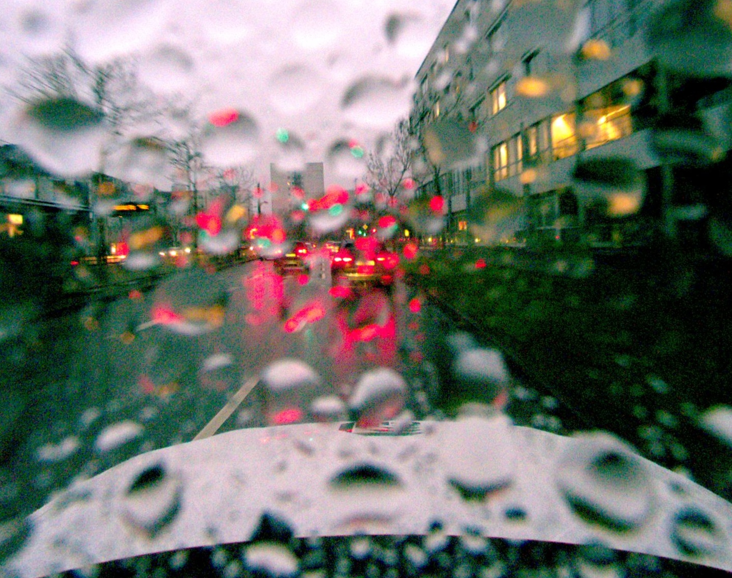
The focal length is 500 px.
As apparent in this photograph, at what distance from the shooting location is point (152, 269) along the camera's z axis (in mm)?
20104

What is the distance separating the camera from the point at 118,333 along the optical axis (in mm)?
8849

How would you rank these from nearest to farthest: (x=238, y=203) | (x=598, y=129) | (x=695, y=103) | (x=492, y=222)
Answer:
(x=695, y=103), (x=598, y=129), (x=492, y=222), (x=238, y=203)

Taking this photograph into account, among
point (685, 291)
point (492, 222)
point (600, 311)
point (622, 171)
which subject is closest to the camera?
point (600, 311)

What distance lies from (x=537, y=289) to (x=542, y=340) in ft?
13.3

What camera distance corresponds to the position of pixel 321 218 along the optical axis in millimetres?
13167

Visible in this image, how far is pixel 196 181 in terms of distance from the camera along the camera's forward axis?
2934 cm

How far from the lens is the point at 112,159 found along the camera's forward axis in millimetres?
16907

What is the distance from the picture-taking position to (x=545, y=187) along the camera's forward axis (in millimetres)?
23970

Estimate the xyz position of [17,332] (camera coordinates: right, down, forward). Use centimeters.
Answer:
(-616, 74, 909)

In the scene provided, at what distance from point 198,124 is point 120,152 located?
9.33 feet

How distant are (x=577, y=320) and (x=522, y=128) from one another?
21198 mm

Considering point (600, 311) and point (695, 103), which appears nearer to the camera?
point (600, 311)

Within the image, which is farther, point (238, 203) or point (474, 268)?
point (238, 203)

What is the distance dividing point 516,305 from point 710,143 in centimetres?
937

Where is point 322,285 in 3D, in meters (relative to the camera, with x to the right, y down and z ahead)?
(-1.13, -0.12, 13.38)

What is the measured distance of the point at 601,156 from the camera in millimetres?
19002

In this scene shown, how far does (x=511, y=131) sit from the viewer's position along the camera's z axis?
27252 mm

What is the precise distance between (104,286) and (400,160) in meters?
20.4

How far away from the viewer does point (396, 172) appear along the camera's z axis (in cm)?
2997

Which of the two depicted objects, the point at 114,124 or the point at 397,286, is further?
the point at 114,124

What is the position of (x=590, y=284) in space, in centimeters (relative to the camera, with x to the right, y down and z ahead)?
(460, -11, 1012)

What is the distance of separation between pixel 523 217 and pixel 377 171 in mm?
9491
